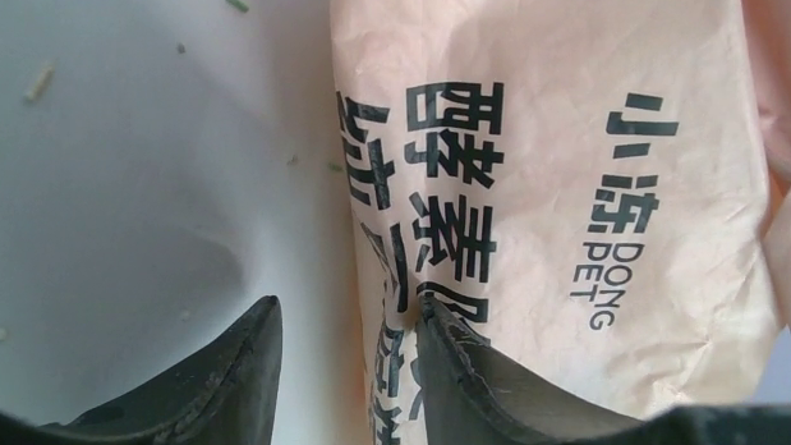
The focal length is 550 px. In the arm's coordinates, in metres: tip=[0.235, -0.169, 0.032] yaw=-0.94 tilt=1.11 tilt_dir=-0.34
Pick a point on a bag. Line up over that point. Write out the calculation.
Bag: pixel (579, 82)
Going straight down, the gripper lands at: (348, 309)
Offset right in the image ≈ 0.034 m
Offset up in the image ≈ 0.059 m
Image right, in the arm's axes = (cos(yaw), sin(yaw)) = (cos(-0.94), sin(-0.94)) = (0.590, -0.808)
Image up, in the arm's axes = (-sin(yaw), cos(yaw)) = (0.808, 0.590)
Move = offset right · image right + offset up · image up = 0.034 · (0.590, -0.808) + 0.059 · (0.808, 0.590) = (0.068, 0.007) m
New position = tip + move = (0.235, -0.169) + (0.068, 0.007) = (0.303, -0.162) m
Distance to move = √(0.068² + 0.007²) = 0.068 m
Lined up before the move (within 0.02 m)? 0.068 ≥ 0.02, so no
